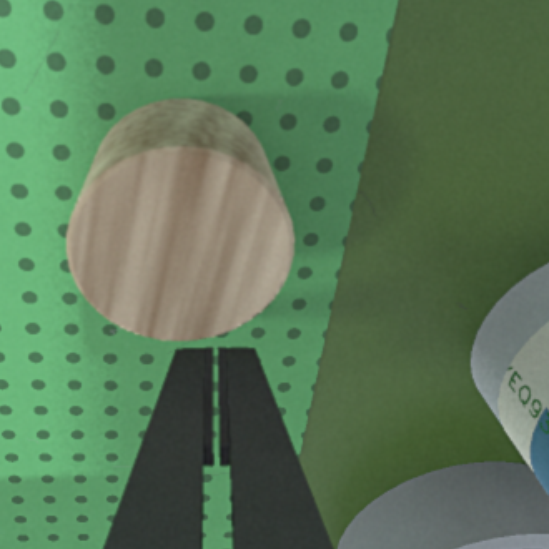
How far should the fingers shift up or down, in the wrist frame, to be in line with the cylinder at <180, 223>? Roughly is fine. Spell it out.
up forty-two millimetres

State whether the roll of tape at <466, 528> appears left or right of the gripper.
right

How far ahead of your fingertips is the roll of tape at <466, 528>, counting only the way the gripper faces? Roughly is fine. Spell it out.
seven millimetres

